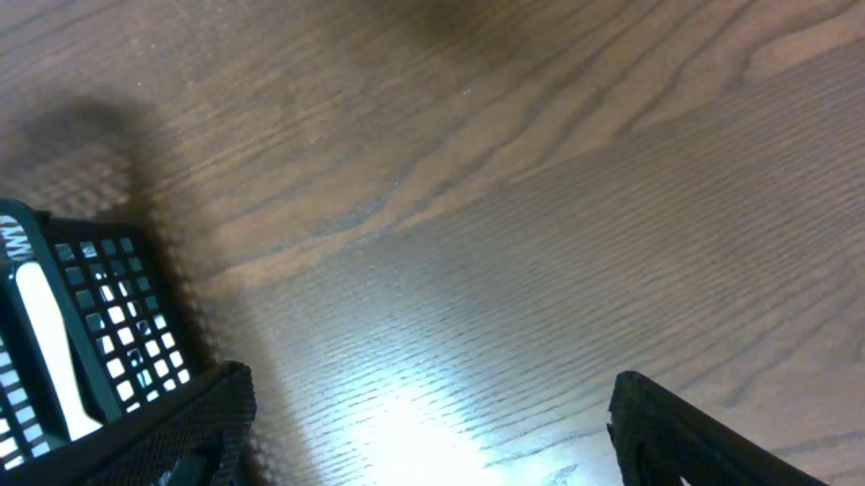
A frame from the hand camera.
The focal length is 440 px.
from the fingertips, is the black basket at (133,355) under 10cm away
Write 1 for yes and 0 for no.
0
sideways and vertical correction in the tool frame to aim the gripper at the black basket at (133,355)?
left by 15.4cm; down by 7.6cm
